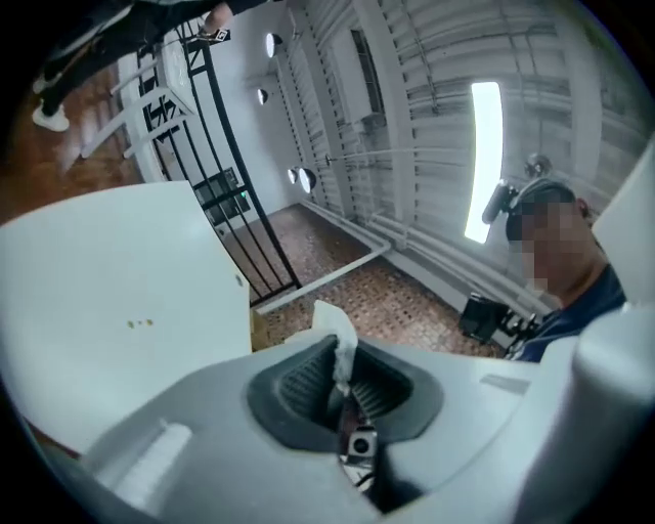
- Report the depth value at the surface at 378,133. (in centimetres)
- I'd say 185.9 centimetres.
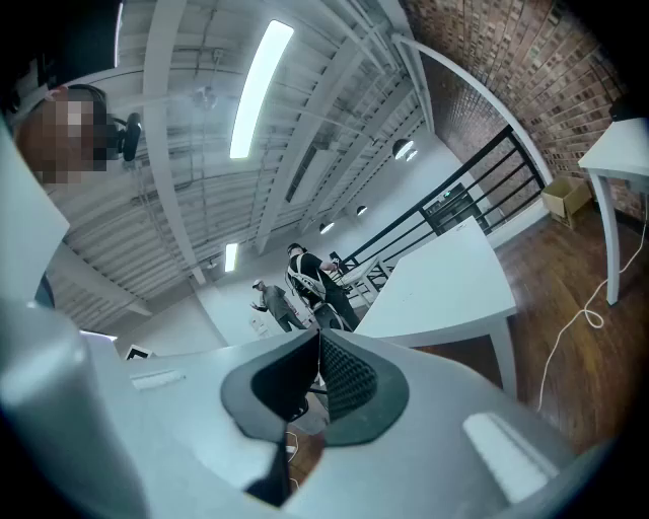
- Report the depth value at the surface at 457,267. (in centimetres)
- I'd say 45.8 centimetres.
